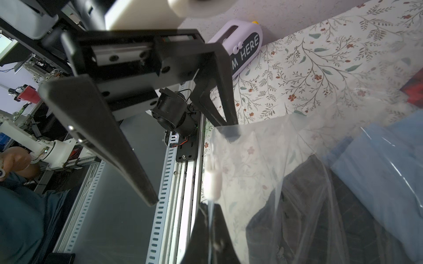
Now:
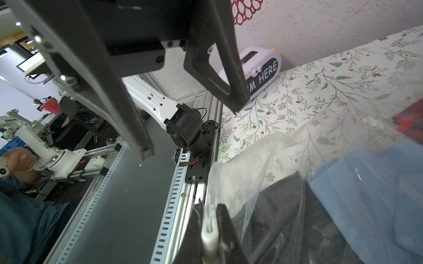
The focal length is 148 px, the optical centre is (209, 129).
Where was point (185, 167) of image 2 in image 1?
[175, 148]
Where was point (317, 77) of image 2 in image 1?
[297, 50]
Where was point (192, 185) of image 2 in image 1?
[183, 163]
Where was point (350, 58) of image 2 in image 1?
[328, 29]
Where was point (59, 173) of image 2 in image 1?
[54, 164]
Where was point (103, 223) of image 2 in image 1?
[105, 204]
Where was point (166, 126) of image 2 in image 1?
[151, 111]
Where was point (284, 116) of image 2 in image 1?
[265, 92]
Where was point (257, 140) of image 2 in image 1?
[240, 117]
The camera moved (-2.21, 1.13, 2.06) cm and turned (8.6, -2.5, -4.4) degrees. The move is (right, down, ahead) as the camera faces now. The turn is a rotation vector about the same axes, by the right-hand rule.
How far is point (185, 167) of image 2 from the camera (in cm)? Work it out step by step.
Match in image 1: (175, 148)
Lens distortion: small
With the camera's turn undone = (175, 148) rotated by (-8.6, 2.5, 4.4) degrees = (179, 168)
Parallax in x = 179 - 185 = -6 px, too small to triangulate
Depth ≈ 44.8 cm
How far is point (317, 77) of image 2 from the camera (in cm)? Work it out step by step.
Match in image 1: (297, 50)
Lens distortion: small, but non-square pixels can throw off triangulation
Depth ≈ 42.9 cm
